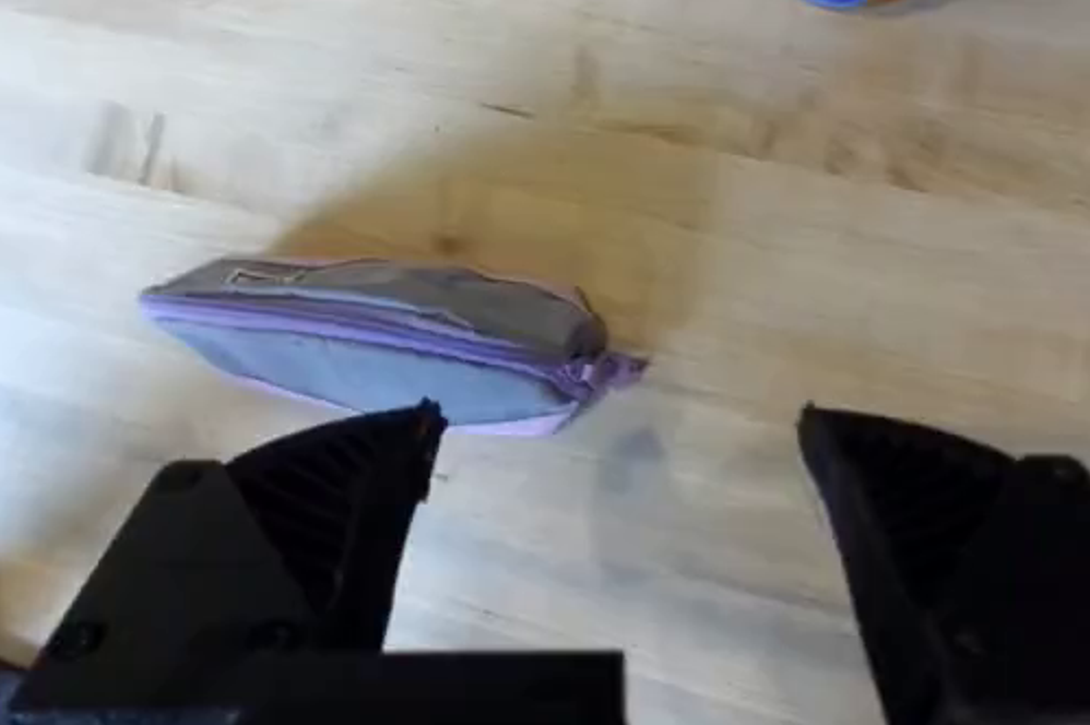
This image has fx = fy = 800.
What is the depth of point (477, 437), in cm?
44.4
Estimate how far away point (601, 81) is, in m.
0.458
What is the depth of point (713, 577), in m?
0.417
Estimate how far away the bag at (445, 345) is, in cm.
39.2
